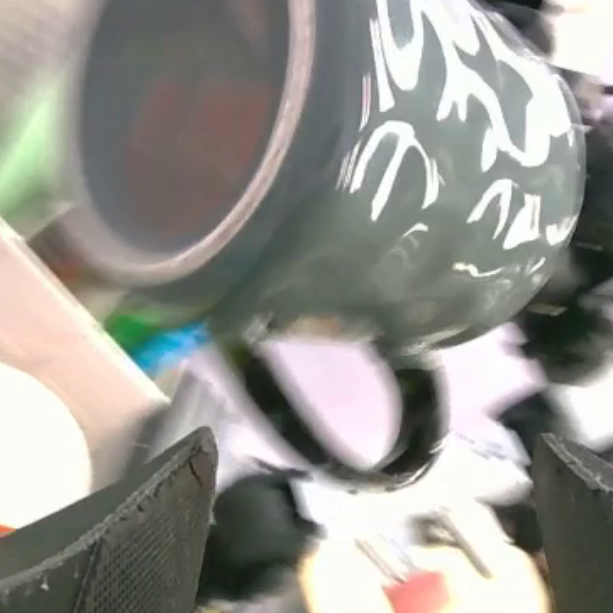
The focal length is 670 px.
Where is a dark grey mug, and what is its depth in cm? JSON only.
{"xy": [324, 144], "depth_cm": 10.1}
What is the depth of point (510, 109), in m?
0.125
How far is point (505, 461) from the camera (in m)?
0.557
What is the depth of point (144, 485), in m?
0.105
